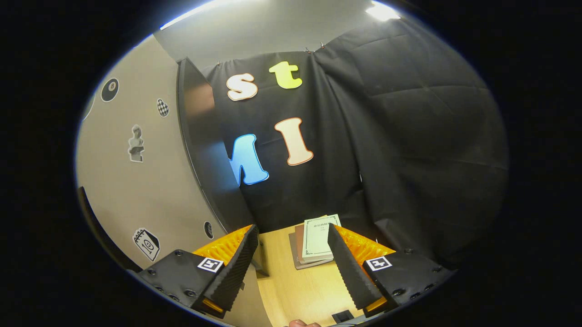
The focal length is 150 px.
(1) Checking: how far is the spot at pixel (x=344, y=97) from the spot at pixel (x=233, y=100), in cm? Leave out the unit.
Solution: 66.6
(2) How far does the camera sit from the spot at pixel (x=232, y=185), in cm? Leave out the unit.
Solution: 53.7
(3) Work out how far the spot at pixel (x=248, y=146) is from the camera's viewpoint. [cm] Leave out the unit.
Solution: 78.4
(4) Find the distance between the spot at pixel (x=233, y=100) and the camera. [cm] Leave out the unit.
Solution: 75.1
